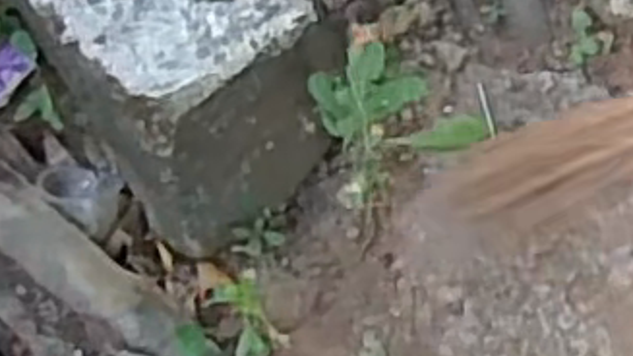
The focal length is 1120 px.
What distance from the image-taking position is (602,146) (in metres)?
0.750

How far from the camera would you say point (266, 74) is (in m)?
0.954

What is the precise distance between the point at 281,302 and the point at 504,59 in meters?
0.349

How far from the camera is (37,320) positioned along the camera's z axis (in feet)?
3.824

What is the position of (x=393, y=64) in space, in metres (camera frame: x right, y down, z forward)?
(0.083, -0.121, 1.197)

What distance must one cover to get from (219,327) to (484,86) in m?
0.371

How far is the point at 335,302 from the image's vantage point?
1.139m

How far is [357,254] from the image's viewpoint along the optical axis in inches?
45.20

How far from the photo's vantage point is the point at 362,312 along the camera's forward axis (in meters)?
1.127

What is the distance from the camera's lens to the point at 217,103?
37.32 inches

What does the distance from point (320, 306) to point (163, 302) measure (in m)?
0.158

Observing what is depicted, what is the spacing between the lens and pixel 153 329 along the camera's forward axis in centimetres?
112.4

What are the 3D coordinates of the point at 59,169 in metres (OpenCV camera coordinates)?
(-0.284, -0.010, 1.261)

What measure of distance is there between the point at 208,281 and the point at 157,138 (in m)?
0.252

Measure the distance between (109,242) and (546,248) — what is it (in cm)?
45.6

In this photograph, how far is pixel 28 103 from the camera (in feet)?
4.097

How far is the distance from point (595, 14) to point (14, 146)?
2.134 ft

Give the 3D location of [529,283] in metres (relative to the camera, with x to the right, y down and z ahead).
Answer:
(0.209, 0.103, 1.094)
